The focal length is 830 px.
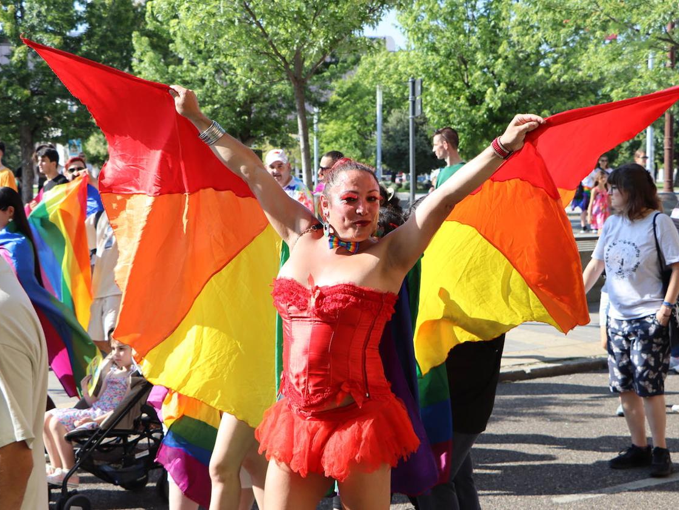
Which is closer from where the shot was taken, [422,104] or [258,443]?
[258,443]

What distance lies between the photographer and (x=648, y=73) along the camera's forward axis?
16.9 metres

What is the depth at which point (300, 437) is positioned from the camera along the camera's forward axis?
297cm

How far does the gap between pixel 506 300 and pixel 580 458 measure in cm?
233

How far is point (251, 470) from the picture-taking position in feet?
13.5

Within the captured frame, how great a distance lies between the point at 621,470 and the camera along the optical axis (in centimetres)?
570

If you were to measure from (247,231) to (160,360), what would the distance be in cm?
77

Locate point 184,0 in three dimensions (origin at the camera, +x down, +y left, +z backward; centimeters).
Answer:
(-448, 274, -1470)

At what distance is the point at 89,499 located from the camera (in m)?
5.23

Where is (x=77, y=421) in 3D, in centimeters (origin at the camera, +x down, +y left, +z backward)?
(104, 164, -521)

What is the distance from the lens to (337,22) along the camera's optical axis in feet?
44.8

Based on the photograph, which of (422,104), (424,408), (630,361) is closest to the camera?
(424,408)

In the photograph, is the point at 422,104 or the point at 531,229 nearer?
the point at 531,229

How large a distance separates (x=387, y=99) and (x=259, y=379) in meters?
50.3

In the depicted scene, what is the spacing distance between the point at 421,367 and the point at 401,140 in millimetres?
52746

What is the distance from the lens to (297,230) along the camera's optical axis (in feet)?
11.0

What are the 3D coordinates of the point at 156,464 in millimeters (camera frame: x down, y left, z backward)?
(1307, 1141, -5193)

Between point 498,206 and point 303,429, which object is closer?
point 303,429

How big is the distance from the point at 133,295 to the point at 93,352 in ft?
6.93

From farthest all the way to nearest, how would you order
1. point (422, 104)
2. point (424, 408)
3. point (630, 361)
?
1. point (422, 104)
2. point (630, 361)
3. point (424, 408)

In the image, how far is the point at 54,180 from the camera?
8.59 m

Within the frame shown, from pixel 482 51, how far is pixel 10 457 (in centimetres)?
2853

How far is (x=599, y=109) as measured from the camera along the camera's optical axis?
366 centimetres
